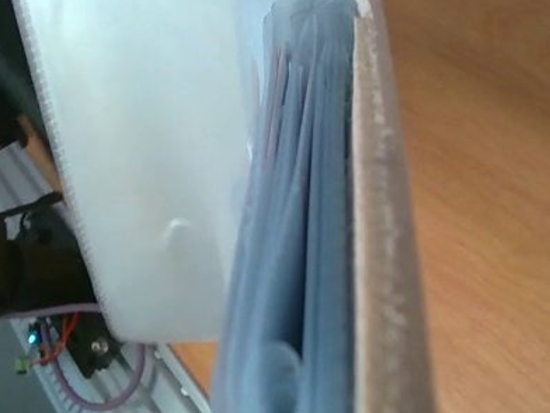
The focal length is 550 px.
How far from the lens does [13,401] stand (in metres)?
0.55

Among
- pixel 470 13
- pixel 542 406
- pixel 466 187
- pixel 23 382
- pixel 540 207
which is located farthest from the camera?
pixel 23 382

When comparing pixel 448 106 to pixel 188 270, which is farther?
pixel 448 106

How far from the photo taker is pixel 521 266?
31.6cm

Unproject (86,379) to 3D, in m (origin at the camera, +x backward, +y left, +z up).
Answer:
(-0.498, 0.170, -0.156)

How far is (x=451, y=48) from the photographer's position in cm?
37.5

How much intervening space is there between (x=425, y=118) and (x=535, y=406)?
19.4 cm

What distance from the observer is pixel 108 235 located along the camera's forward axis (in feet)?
0.49

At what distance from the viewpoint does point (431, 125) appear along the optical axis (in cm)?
37.1

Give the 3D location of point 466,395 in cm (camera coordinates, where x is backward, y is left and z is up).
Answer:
(-31.6, -11.4, -11.2)

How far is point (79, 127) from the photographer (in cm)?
13.3

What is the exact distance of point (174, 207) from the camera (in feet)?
0.48

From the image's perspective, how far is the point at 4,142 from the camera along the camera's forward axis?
0.697 feet

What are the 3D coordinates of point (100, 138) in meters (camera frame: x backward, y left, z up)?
(-0.136, 0.042, 0.016)

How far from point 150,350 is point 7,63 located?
34.5 centimetres

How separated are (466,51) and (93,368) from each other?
0.40 m

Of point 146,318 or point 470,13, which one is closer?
point 146,318

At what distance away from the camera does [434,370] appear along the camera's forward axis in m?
0.33

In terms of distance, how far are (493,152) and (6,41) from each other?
0.28 m

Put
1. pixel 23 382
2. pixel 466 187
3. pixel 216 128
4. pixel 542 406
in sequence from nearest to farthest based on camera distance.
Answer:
pixel 216 128 → pixel 542 406 → pixel 466 187 → pixel 23 382

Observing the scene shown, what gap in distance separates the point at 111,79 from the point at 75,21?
0.01 metres

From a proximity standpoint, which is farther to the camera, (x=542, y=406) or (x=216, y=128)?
(x=542, y=406)
